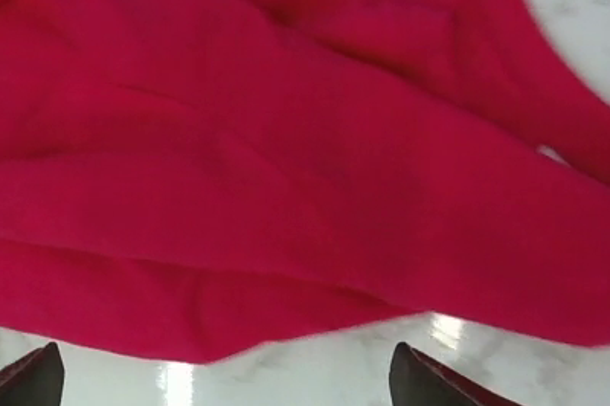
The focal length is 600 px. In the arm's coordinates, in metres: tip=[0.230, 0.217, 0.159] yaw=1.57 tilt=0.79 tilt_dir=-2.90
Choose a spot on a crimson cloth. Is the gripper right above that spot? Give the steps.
Crimson cloth: pixel (199, 136)
Spot straight below the gripper: (295, 296)
Error right in the picture ~ -0.039 m
Error up in the picture ~ 0.071 m
Picture right, in the arm's axes = (cos(yaw), sin(yaw)) = (cos(1.57), sin(1.57)) = (0.001, 1.000)
Picture up, in the arm's axes = (-sin(yaw), cos(yaw)) = (-1.000, 0.001)
Move = error right * picture right + error up * picture up = -0.039 * (0.001, 1.000) + 0.071 * (-1.000, 0.001) = (-0.071, -0.039) m
Goal = tip + move = (0.230, 0.217) + (-0.071, -0.039) = (0.159, 0.178) m
Length of the move = sqrt((-0.071)**2 + (-0.039)**2) = 0.081 m
Lined up (within 0.02 m)? 0.081 >= 0.02, so no
